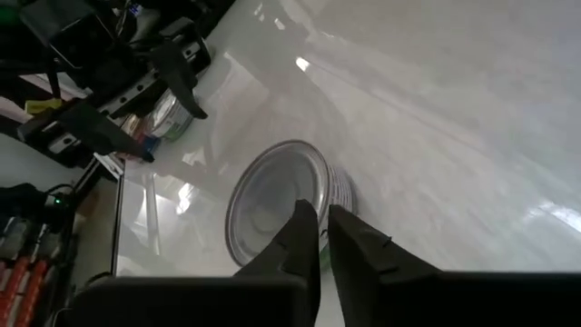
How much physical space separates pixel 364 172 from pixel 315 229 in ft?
0.369

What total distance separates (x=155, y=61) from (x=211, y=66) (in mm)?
233

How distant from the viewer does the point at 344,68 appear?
9.95 inches

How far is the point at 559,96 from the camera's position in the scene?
0.442 feet

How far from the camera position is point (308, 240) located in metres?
0.076

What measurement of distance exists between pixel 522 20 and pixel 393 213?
13.2cm

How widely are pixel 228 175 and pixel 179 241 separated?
8.6cm

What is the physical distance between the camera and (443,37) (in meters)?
0.196

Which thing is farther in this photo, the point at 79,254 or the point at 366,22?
the point at 79,254

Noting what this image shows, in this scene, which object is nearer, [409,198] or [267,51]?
[409,198]

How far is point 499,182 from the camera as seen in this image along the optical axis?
13.5cm

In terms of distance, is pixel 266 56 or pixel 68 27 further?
pixel 266 56

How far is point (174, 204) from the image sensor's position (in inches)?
13.59

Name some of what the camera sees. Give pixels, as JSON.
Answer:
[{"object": "can", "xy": [281, 205]}]

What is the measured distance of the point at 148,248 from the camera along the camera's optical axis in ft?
1.109

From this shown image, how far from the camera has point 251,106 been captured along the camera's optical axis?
0.332 meters

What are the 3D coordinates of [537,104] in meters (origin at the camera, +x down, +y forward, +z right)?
(-0.029, 0.139, 0.117)

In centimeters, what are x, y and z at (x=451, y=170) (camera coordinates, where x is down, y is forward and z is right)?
(0.3, 15.2, 8.2)
